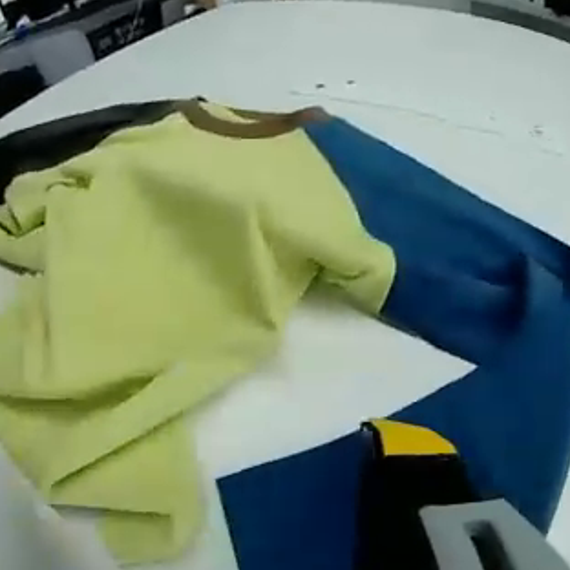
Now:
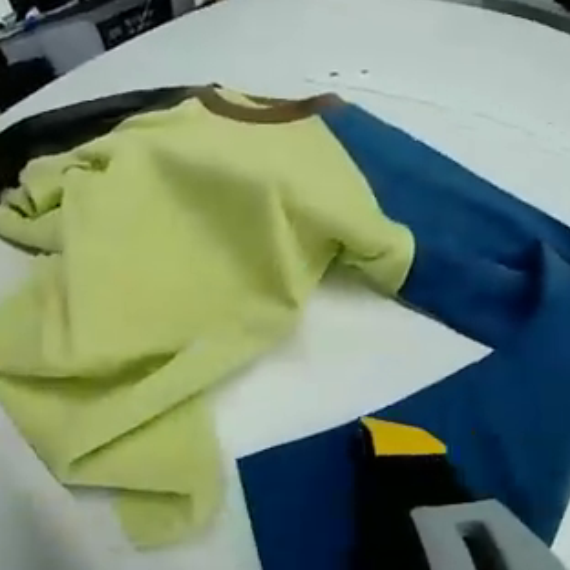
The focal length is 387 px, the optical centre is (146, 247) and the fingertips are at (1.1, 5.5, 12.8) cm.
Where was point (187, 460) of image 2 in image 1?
[168, 481]
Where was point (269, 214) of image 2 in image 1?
[247, 235]
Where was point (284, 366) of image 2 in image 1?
[265, 386]
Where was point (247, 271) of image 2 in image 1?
[227, 291]
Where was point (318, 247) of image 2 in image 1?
[296, 267]
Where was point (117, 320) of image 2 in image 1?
[100, 341]
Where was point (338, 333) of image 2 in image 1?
[320, 352]
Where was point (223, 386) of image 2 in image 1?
[204, 408]
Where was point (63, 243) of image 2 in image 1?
[45, 263]
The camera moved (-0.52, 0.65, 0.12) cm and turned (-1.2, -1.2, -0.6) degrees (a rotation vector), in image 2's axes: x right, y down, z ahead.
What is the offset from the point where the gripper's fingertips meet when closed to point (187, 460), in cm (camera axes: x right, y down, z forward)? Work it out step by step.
Same point in image 1: (168, 481)
Lens distortion: too large to triangulate
Estimated depth ≈ 12.5 cm
Right of the camera ≈ 1.5 cm
Down from the camera ≈ 7.7 cm
Offset = (right, down, depth) - fingertips = (1.5, 7.7, 12.5) - (1.1, 5.5, 12.8) = (0.4, 2.2, -0.3) cm
Would closing now pinch that exact spot? no
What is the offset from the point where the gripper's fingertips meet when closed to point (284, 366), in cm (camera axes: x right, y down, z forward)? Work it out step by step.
Same point in image 1: (265, 386)
Lens distortion: too large to triangulate
Estimated depth ≈ 14.6 cm
Right of the camera ≈ 5.6 cm
Down from the camera ≈ 4.9 cm
Offset = (right, down, depth) - fingertips = (5.6, 4.9, 14.6) - (1.1, 5.5, 12.8) = (4.5, -0.6, 1.8) cm
Would closing now pinch that exact spot? no
